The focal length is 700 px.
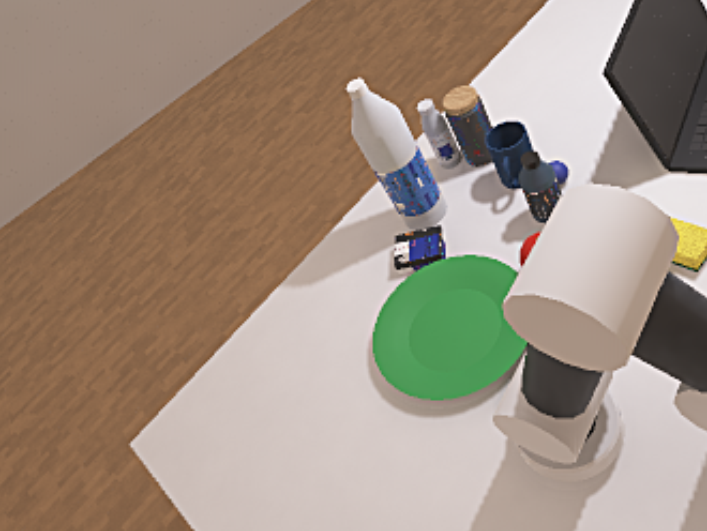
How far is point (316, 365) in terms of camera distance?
119.7 centimetres

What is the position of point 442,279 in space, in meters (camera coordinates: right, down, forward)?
(0.152, 0.024, 1.174)

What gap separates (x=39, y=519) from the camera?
8.376ft

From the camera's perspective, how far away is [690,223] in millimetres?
1003

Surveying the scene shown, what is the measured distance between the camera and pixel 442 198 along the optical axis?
1271 millimetres

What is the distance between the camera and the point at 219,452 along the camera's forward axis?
1.174m

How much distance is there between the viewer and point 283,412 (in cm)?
116.6

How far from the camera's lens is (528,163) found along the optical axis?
1.084 m

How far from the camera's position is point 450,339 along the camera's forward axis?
110.0 cm

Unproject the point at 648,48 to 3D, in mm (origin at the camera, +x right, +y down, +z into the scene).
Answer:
(470, -346, 1087)

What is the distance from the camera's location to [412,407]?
106.0 cm

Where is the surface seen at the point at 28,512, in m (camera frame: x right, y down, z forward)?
(-1.178, 0.902, 2.596)

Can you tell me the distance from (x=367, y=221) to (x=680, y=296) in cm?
81.6
